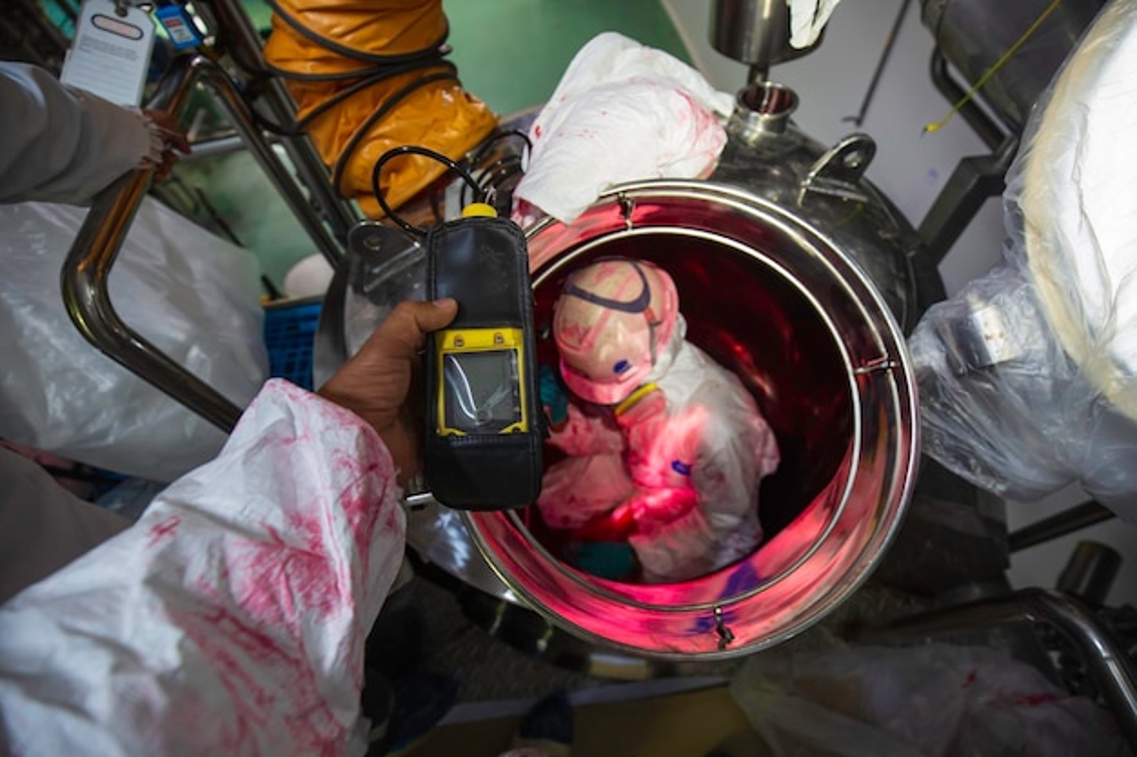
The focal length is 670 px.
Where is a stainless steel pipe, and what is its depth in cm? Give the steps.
Location: (118, 224)
Edges: (126, 365), (224, 75)
Span in the image = sqrt((224 - 126)^2 + (365 - 75)^2) = 306 px
Real span ≈ 41.1 cm
Depth = focal length * real span / span in the image = 670 * 41.1 / 306 = 90.0 cm
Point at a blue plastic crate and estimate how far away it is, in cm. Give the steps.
Location: (291, 340)
Edges: (293, 304), (293, 382)
Span in the image = 382 - 304 = 78 px
Real span ≈ 19.0 cm
Depth = focal length * real span / span in the image = 670 * 19.0 / 78 = 163.2 cm
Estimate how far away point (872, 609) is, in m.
1.317
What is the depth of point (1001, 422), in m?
0.869
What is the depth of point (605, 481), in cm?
131.2
